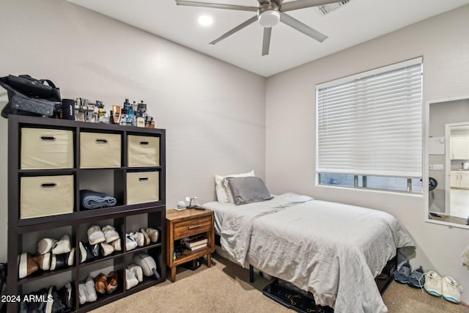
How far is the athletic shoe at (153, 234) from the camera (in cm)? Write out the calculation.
Edge pixels: (152, 227), (153, 242)
Actual span parallel to the image plane: about 15.7 cm
Apparent span = sqrt((153 - 152)^2 + (242 - 227)^2) = 15 px
Focal length: about 210 px
Depth = focal length * actual span / apparent span = 210 * 15.7 / 15 = 219.8 cm
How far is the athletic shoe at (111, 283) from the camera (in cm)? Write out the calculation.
Edge pixels: (112, 271), (110, 293)
Actual span parallel to the image plane: about 21.5 cm
Apparent span = sqrt((112 - 110)^2 + (293 - 271)^2) = 22 px
Depth = focal length * actual span / apparent span = 210 * 21.5 / 22 = 205.2 cm
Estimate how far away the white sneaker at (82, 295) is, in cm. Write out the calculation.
Edge pixels: (81, 283), (83, 304)
Actual span parallel to the image plane: about 17.9 cm
Apparent span = sqrt((83 - 81)^2 + (304 - 283)^2) = 21 px
Depth = focal length * actual span / apparent span = 210 * 17.9 / 21 = 179.0 cm
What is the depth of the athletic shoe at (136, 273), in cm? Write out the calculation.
Edge pixels: (130, 264), (143, 280)
Actual span parallel to the image plane: about 20.7 cm
Apparent span = sqrt((143 - 130)^2 + (280 - 264)^2) = 21 px
Depth = focal length * actual span / apparent span = 210 * 20.7 / 21 = 207.0 cm
